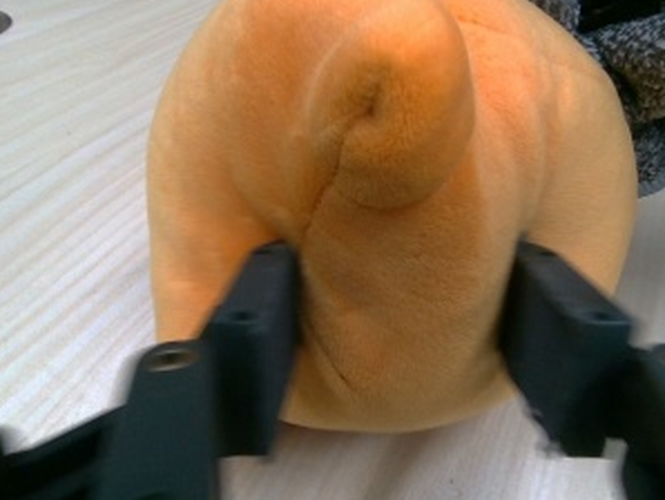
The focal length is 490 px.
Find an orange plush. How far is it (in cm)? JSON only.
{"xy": [389, 130], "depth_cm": 7.5}
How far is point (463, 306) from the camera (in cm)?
8.7
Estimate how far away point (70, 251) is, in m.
0.183
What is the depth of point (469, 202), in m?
0.081
